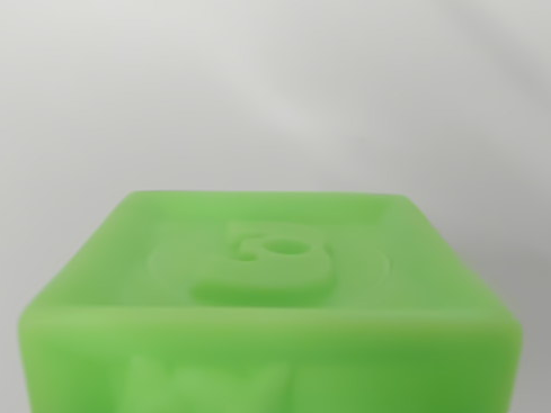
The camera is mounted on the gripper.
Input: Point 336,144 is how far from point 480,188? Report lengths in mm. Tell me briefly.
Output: The vector from point 480,188 to point 336,144 has a length of 62 mm.
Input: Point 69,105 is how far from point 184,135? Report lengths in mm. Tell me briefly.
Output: The vector from point 184,135 to point 69,105 has a length of 46 mm.
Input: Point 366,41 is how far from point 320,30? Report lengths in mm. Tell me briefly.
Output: The vector from point 320,30 to point 366,41 has a length of 18 mm.
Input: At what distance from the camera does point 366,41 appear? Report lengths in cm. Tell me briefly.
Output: The estimated depth of point 366,41 from the camera is 22.0 cm.
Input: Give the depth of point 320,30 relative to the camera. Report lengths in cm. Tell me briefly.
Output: Along the camera's viewing axis, point 320,30 is 21.9 cm out.
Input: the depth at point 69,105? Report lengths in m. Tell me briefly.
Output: Seen from the camera, point 69,105 lies at a depth of 0.226 m.
